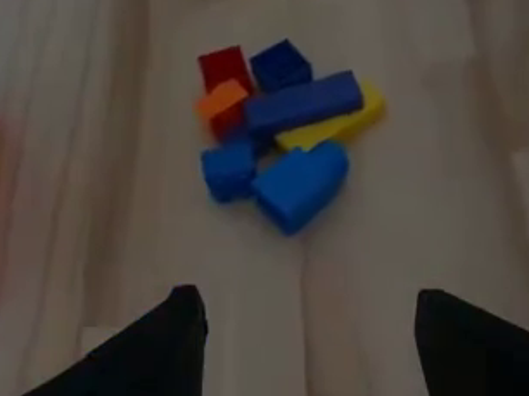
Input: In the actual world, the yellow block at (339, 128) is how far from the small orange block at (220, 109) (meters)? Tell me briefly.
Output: About 0.079 metres apart.
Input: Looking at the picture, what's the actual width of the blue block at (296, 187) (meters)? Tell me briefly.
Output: Probably around 0.040 metres.
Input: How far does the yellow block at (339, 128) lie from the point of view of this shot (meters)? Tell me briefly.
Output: Around 0.369 metres.
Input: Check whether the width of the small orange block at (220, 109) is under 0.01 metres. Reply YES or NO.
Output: NO.
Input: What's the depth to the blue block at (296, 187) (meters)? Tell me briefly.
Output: Depth: 0.336 metres.
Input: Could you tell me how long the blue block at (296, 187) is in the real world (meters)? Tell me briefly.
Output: Maybe 0.064 metres.
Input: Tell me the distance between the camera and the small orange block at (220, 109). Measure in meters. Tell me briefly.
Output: Approximately 0.368 metres.
